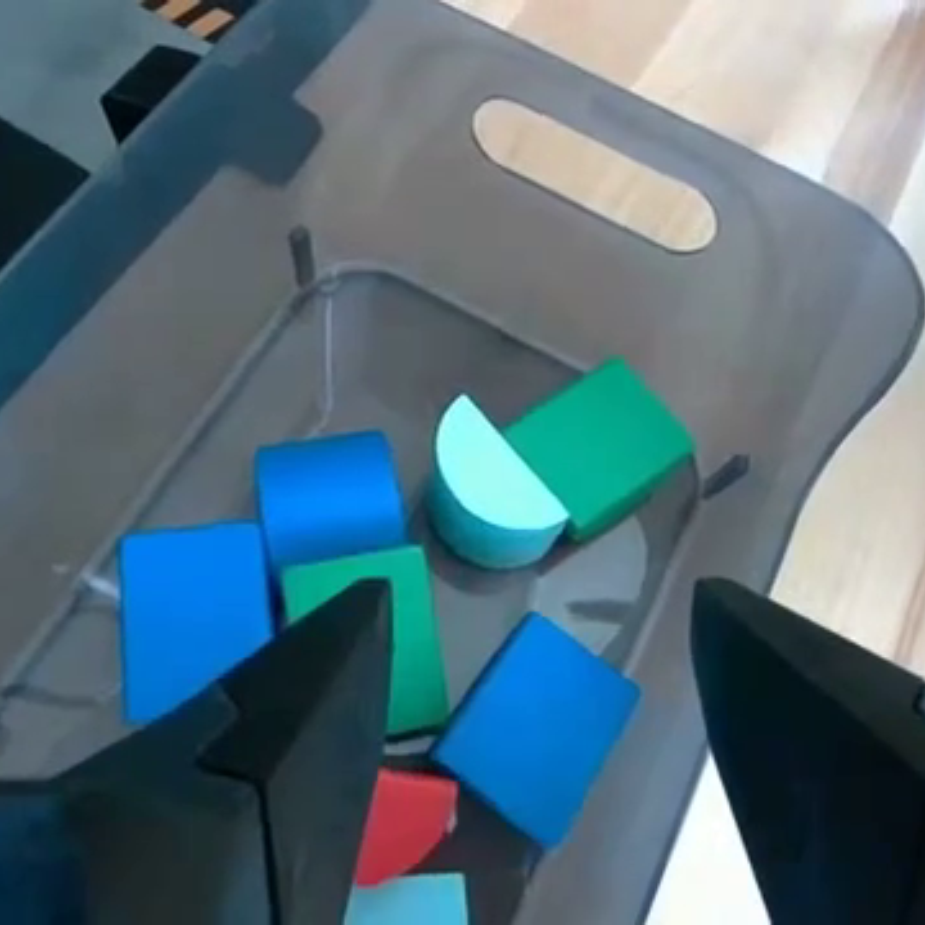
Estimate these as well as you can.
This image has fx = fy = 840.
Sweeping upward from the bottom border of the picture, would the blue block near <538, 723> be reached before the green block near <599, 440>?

Yes

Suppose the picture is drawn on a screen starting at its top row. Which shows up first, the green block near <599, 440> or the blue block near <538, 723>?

The green block

